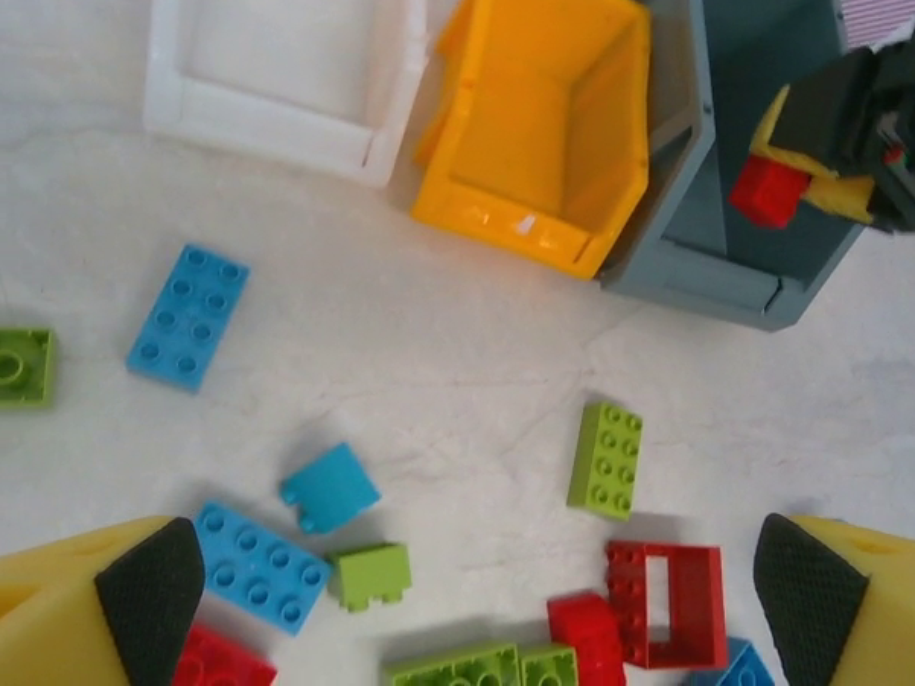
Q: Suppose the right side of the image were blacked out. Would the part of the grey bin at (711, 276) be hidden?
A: yes
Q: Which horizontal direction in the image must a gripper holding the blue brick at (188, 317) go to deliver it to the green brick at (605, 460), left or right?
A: right
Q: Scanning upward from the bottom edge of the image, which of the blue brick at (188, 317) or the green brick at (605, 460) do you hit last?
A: the blue brick
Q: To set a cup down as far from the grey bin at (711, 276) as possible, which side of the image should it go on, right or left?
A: left
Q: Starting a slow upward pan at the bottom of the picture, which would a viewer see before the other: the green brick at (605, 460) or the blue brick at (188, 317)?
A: the green brick
